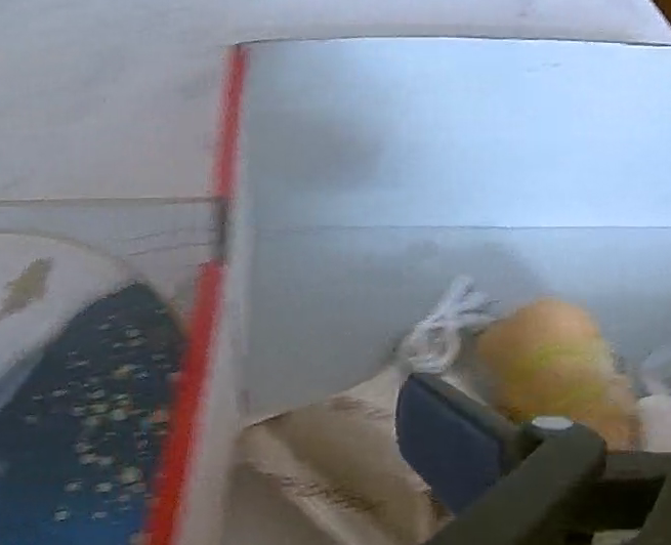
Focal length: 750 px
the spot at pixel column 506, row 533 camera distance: 73 mm
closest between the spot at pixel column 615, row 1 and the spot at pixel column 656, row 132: the spot at pixel column 656, row 132
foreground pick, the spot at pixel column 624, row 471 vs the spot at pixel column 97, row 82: the spot at pixel column 624, row 471
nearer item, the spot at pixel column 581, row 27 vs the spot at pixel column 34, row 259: the spot at pixel column 34, row 259
